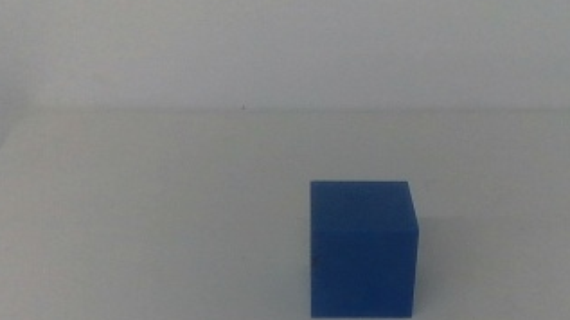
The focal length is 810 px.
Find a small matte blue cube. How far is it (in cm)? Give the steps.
Location: (365, 223)
Edges: (365, 182), (365, 317)
Span in the image = 317 - 182 = 135 px
Real span ≈ 6.6 cm
Distance = focal length × real span / span in the image = 810 × 6.6 / 135 = 39.6 cm
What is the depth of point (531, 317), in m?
0.403
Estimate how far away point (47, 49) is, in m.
0.602
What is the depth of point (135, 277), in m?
0.430
